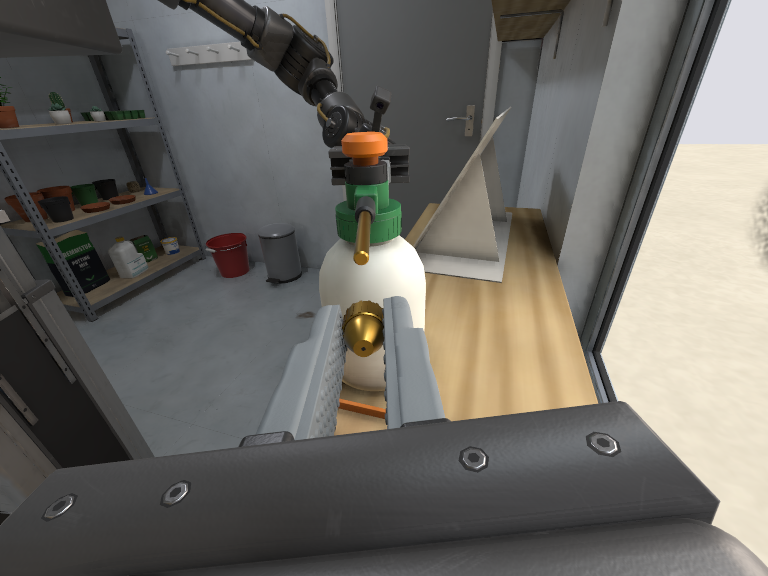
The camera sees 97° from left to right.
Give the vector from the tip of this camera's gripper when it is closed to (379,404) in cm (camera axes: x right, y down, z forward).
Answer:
(0.3, 11.5, 22.4)

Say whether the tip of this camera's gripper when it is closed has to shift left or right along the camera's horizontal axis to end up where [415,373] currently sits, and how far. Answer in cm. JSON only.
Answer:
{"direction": "right", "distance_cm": 1.8}

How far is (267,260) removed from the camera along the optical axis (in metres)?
2.335

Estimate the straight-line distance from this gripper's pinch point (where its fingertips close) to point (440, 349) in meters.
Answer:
0.320

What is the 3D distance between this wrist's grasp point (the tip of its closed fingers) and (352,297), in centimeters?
17.6

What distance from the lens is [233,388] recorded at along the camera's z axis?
1540 mm

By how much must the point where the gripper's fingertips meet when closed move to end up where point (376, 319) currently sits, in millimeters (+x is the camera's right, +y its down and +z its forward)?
(5, -1, -12)

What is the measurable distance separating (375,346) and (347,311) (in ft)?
0.077

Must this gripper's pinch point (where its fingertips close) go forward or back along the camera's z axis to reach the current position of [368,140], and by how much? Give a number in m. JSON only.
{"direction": "forward", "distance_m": 0.139}

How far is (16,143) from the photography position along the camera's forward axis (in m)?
1.931

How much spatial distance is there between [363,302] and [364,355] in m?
0.025

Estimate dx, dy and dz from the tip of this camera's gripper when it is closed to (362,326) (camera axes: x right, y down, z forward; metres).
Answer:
(0.000, 0.001, -0.017)

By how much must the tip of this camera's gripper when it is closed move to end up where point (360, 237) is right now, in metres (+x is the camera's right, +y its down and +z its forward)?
(-0.006, -0.046, 0.057)

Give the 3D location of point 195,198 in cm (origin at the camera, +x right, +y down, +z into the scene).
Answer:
(-146.7, -69.7, 261.8)

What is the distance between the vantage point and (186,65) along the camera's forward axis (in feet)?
6.969

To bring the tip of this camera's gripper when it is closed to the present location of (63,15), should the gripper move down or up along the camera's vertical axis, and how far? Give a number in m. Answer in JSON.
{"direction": "up", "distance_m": 0.307}

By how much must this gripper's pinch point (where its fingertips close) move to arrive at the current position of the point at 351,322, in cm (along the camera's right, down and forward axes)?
(-0.5, 0.0, -1.4)

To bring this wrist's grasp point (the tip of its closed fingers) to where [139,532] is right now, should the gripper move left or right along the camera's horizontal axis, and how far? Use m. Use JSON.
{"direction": "left", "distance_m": 0.029}

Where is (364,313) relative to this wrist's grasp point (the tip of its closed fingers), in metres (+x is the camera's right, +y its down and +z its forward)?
(0.000, -0.004, -0.012)

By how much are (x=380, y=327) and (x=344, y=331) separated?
1.6 centimetres
